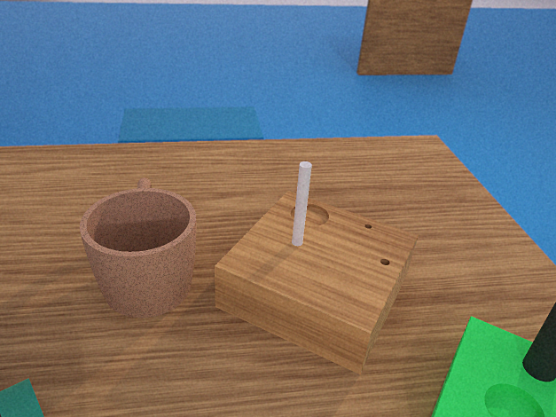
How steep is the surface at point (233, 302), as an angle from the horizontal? roughly 90°
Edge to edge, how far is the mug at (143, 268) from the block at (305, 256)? roughly 1.8 centimetres
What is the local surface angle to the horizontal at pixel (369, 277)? roughly 0°
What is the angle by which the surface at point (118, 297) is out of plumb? roughly 8°
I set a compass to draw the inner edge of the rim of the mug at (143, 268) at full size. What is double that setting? roughly 6.8 centimetres
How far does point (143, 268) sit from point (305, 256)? roughly 11.0 centimetres
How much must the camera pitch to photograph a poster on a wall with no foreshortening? roughly 36°
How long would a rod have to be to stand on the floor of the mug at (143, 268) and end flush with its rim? roughly 5.6 centimetres
